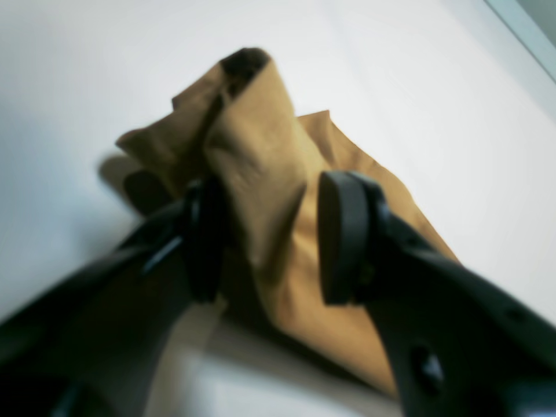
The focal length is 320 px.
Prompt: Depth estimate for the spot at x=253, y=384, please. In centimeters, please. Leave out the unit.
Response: 19.3

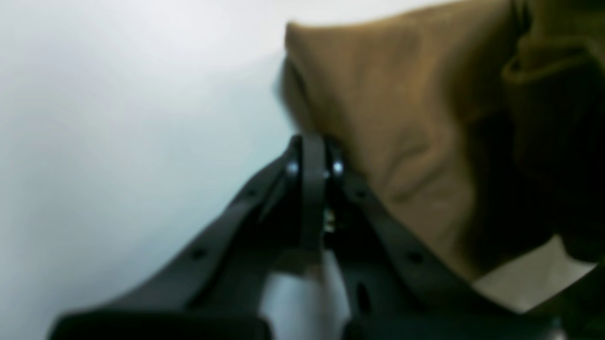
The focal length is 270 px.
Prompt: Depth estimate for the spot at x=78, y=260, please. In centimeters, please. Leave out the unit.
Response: 8.7

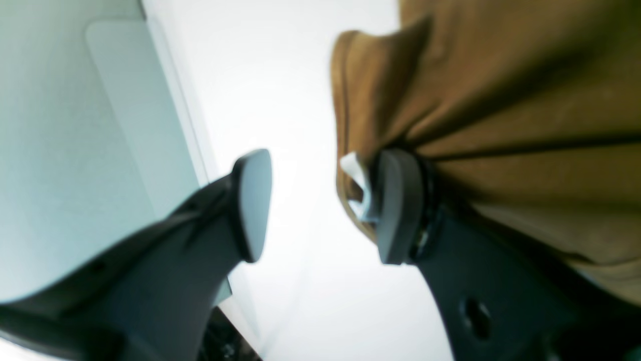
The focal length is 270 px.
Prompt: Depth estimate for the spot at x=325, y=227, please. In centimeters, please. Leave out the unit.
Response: 30.0

